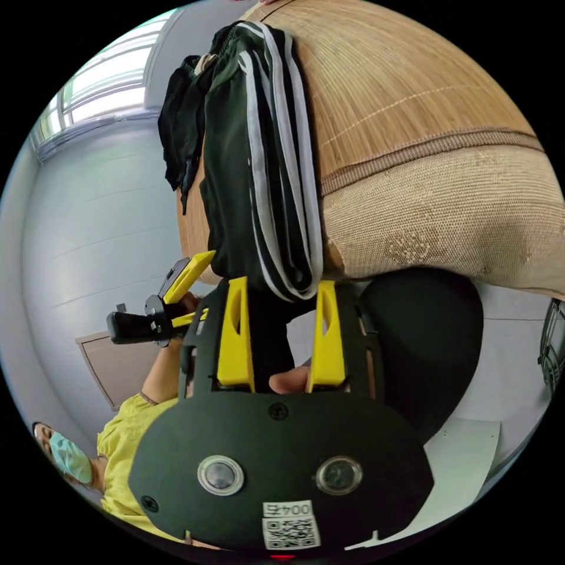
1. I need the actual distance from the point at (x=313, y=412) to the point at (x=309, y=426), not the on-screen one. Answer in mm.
The distance is about 5 millimeters.
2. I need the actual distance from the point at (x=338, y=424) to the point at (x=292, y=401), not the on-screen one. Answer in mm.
The distance is about 17 millimeters.
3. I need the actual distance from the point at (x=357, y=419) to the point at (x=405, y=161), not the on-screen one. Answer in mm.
The distance is about 110 millimeters.
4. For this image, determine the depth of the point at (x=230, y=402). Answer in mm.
Its depth is about 46 millimeters.
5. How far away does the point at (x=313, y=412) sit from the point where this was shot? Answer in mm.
Somewhere near 44 millimeters.
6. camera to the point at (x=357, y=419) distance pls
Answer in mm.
Roughly 41 millimeters from the viewpoint.
